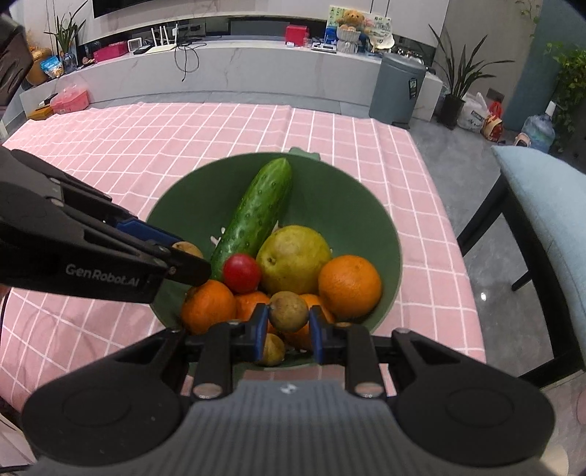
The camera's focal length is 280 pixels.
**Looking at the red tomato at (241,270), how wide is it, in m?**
The red tomato at (241,270) measures 0.028m across.

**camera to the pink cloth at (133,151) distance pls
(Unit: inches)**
The range from the camera to the pink cloth at (133,151) is 14.8in.

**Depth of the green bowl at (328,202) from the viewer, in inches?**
Looking through the camera, the green bowl at (328,202) is about 9.9in away.

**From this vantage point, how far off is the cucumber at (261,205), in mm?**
The z-distance from the camera to the cucumber at (261,205) is 225mm.

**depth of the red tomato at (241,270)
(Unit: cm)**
The distance between the lens and the red tomato at (241,270) is 19.1cm.

